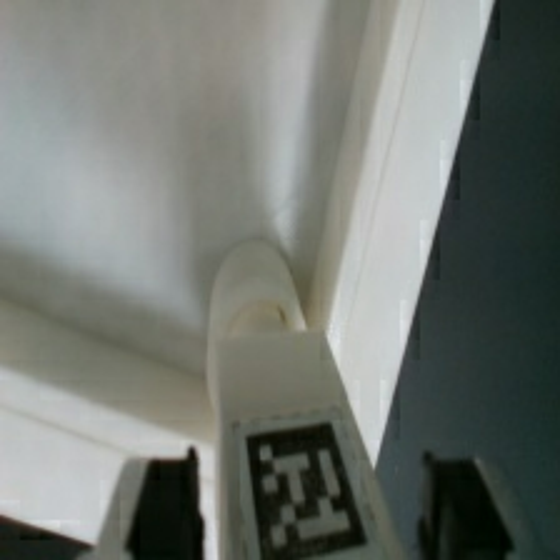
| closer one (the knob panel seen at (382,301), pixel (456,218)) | Knob panel not found |
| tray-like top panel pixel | (151,151) |
